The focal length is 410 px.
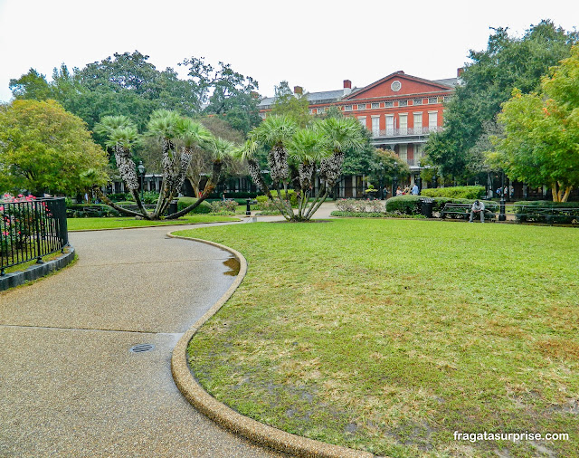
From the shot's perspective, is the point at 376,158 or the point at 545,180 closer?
the point at 545,180

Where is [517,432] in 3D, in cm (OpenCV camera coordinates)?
(140, 125, 254)

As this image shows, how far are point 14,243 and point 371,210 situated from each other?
17204mm

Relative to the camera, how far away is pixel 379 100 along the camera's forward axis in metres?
54.5

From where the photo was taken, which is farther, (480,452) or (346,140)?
(346,140)

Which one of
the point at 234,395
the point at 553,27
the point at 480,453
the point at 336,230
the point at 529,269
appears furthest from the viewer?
the point at 553,27

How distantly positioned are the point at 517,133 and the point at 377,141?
34.3 meters

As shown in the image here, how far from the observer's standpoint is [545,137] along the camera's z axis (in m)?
15.7

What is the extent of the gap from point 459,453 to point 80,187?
29271 mm

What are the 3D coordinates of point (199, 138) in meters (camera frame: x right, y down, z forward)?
(-4.17, -4.17, 19.08)

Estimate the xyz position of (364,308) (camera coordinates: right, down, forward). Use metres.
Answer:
(0.90, 0.96, 4.99)

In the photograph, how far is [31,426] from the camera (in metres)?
2.77

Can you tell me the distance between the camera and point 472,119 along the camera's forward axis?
122 ft

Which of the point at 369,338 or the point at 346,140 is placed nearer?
the point at 369,338

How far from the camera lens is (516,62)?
33.2 m

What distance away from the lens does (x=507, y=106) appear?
1891cm

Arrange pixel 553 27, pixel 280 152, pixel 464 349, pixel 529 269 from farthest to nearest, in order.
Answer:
pixel 553 27 → pixel 280 152 → pixel 529 269 → pixel 464 349

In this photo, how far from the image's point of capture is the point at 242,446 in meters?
2.55

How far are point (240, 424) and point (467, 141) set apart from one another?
3917 cm

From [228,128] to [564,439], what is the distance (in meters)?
39.9

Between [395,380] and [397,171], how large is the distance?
4160 centimetres

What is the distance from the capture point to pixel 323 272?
699cm

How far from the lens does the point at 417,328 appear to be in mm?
4273
